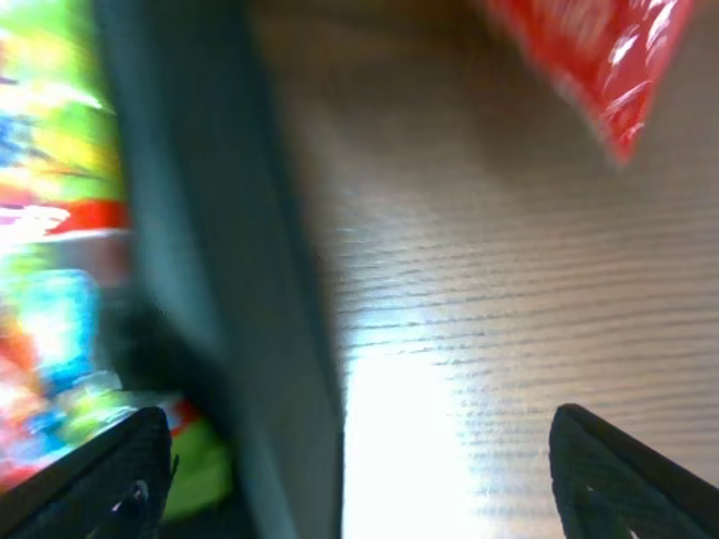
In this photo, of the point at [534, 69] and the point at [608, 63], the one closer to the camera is the point at [608, 63].
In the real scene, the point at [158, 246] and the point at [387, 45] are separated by 9 cm, point to point.
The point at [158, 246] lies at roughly 15 cm from the camera.
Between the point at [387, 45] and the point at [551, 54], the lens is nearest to the point at [551, 54].
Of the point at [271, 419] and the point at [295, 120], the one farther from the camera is the point at [271, 419].
